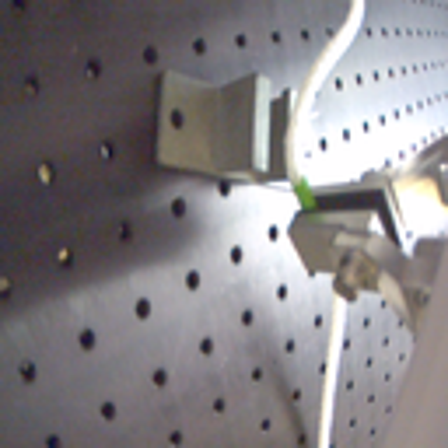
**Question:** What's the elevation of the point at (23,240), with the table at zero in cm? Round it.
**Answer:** 0 cm

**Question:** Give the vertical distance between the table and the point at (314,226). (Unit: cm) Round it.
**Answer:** 5 cm

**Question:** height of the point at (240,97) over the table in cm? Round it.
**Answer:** 2 cm

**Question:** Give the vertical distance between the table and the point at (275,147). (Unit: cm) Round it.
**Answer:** 2 cm

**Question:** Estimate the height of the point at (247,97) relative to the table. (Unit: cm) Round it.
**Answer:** 2 cm

